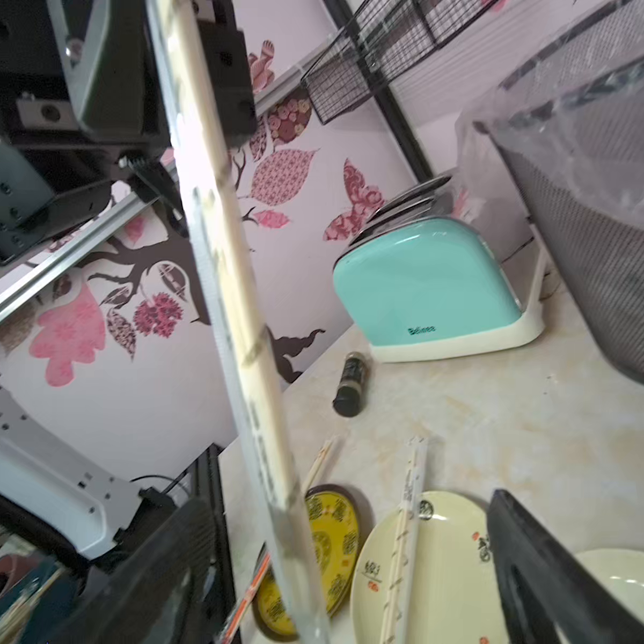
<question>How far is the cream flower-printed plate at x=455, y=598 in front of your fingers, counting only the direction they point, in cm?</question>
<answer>About 10.8cm.</answer>
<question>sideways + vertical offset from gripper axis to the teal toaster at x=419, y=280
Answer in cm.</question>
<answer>8.9cm right, 8.6cm down.</answer>
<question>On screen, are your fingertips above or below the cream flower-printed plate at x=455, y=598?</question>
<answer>Above.</answer>
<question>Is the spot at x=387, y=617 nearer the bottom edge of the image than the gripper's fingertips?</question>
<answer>Yes.</answer>
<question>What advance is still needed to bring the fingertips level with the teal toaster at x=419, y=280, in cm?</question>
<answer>About 36.8cm.</answer>
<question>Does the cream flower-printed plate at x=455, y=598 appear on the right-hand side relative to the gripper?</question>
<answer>Yes.</answer>
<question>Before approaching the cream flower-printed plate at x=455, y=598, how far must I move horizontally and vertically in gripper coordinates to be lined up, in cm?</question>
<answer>8.9cm right, 24.8cm down.</answer>
